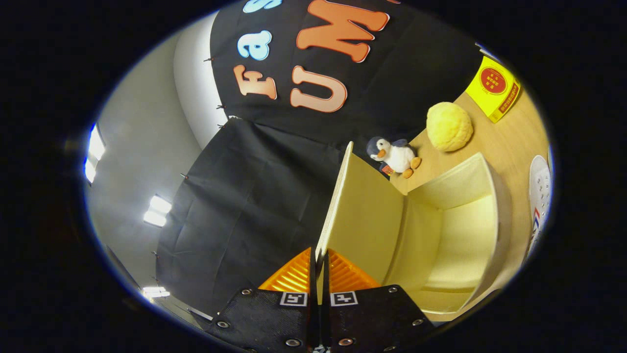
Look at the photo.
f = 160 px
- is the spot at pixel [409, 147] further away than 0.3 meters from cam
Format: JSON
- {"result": true}
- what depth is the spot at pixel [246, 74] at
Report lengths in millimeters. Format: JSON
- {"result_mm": 707}
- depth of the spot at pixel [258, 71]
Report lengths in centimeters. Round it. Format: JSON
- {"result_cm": 67}
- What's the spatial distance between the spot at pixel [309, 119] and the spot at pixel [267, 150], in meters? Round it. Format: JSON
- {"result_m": 0.44}
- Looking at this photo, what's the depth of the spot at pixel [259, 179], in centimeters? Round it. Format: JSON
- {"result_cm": 110}
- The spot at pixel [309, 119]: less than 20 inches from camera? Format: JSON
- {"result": false}
